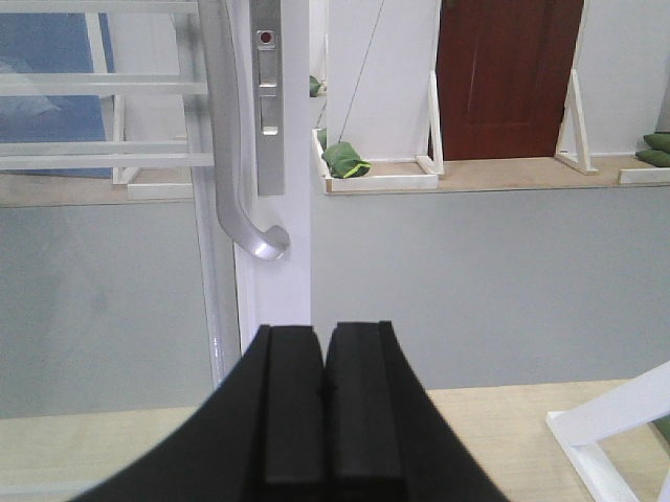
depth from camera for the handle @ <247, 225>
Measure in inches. Maybe 18.3 inches.
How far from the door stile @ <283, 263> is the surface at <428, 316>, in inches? I'd say 48.1 inches.
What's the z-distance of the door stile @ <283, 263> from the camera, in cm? Estimated at 54.4 centimeters.
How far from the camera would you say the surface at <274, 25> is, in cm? I'd estimate 43.8 centimeters.
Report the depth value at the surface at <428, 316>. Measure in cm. About 167.7 centimeters.
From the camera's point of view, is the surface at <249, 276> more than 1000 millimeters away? No.
